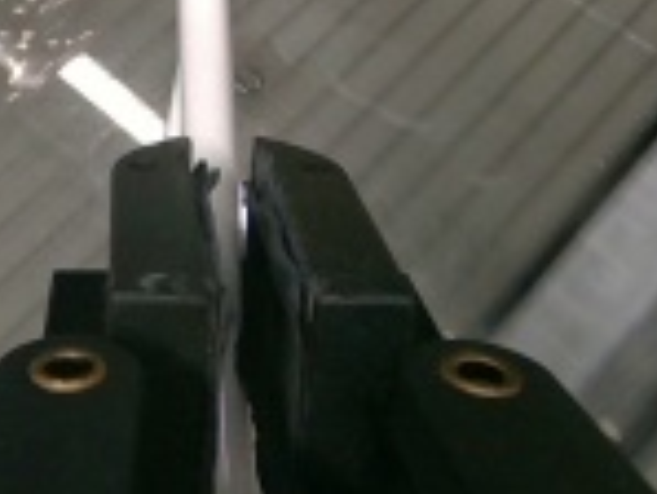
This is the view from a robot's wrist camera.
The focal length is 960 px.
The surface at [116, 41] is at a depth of 23.5 cm.
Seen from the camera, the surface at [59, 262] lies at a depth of 21.5 cm.
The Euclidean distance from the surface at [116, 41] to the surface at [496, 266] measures 10.5 cm.
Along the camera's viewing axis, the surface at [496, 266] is 22.7 cm out.
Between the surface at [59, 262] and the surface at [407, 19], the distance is 10.6 cm.
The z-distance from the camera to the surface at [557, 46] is 24.7 cm.
